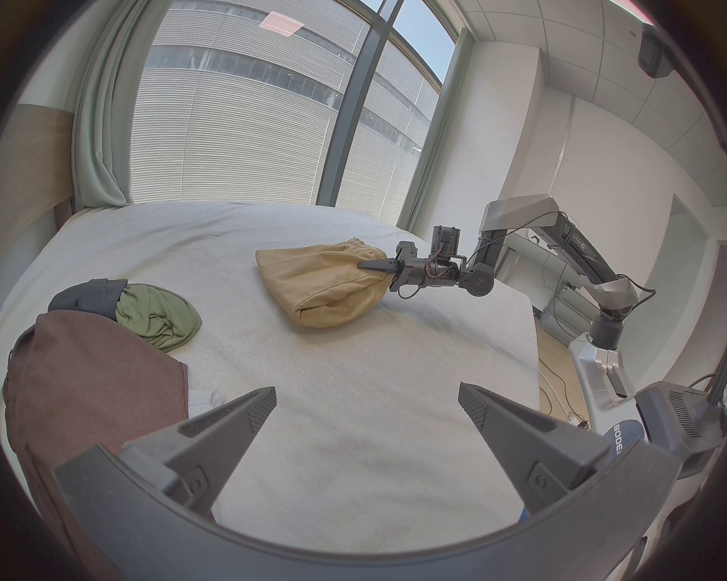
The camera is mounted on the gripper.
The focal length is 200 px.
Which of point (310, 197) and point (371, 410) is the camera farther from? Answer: Point (310, 197)
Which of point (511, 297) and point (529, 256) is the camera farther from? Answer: Point (529, 256)
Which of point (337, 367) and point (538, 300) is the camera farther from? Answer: Point (538, 300)
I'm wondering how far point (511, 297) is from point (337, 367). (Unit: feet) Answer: ~3.1 ft
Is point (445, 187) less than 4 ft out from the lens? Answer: No
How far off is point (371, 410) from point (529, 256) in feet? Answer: ~8.0 ft
